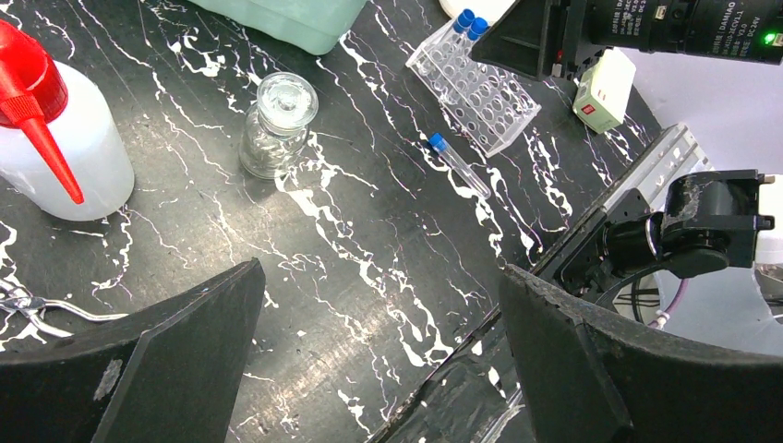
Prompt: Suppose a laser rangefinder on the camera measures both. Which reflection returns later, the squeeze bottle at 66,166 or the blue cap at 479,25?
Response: the blue cap

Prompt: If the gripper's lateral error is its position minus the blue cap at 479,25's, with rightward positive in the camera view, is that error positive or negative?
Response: negative

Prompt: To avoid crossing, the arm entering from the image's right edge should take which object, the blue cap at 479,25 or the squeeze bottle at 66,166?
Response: the blue cap

